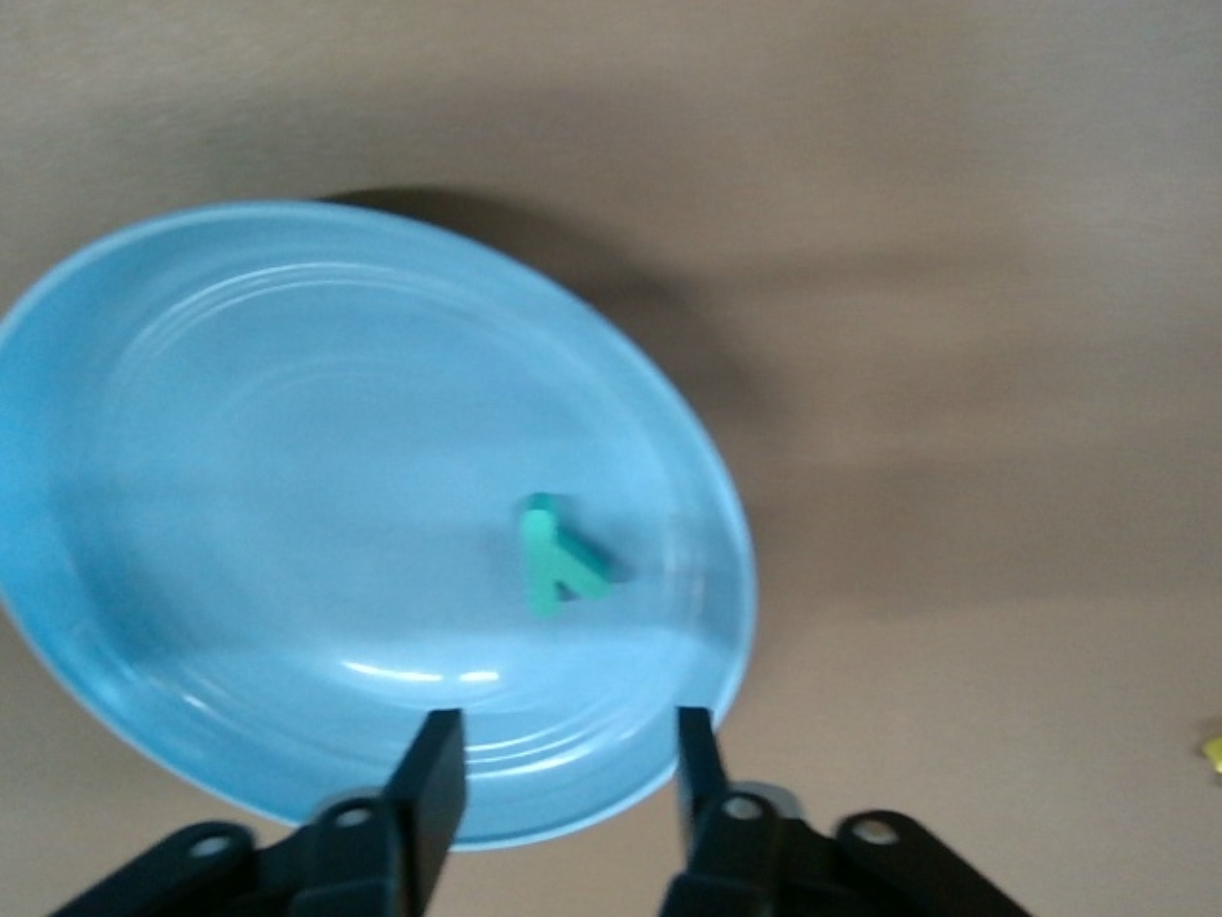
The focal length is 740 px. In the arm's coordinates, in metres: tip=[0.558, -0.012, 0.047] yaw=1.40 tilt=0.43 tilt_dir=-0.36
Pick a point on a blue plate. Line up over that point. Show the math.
Blue plate: at (291, 421)
Spot straight below the gripper: (593, 605)
Gap right in the image ~ -0.075 m
Gap up in the image ~ 0.055 m
Image right, in the arm's axes = (cos(yaw), sin(yaw)) = (cos(1.40), sin(1.40)) = (0.170, 0.985)
Image up, in the arm's axes = (-sin(yaw), cos(yaw)) = (-0.985, 0.170)
Move = gap right * image right + gap up * image up = -0.075 * (0.170, 0.985) + 0.055 * (-0.985, 0.170) = (-0.067, -0.065) m
Goal = tip + move = (0.558, -0.012) + (-0.067, -0.065) = (0.491, -0.077) m
Length of the move = sqrt((-0.067)**2 + (-0.065)**2) = 0.093 m
Lined up already (within 0.02 m)? 0.093 >= 0.02, so no
